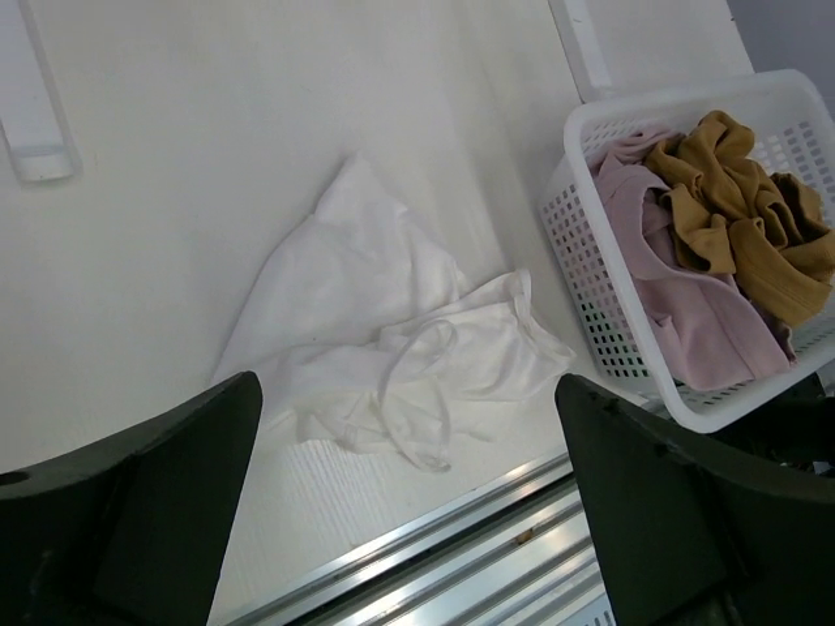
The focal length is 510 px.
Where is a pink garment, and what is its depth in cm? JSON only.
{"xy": [718, 344], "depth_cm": 37.3}
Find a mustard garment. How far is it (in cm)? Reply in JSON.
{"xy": [746, 224], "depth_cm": 38.3}
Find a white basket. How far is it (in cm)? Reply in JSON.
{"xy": [778, 103], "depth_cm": 51.4}
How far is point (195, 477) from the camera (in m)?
0.102
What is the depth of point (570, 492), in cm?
43.6
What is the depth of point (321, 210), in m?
0.394
